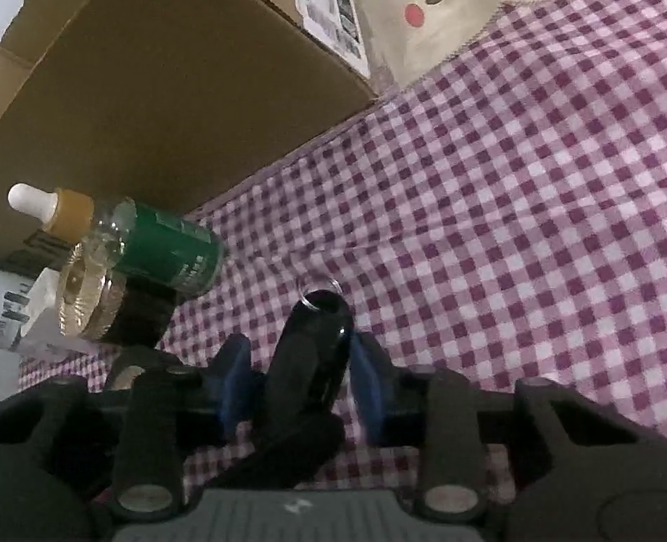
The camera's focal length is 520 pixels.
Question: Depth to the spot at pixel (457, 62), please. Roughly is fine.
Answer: 18 cm

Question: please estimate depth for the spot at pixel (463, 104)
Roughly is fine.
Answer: 18 cm

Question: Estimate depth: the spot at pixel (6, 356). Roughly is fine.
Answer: 111 cm

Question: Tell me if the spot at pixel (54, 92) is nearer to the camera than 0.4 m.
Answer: yes

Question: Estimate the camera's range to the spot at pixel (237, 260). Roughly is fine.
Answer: 23 cm

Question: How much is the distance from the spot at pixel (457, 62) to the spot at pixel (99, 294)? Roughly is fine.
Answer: 19 cm

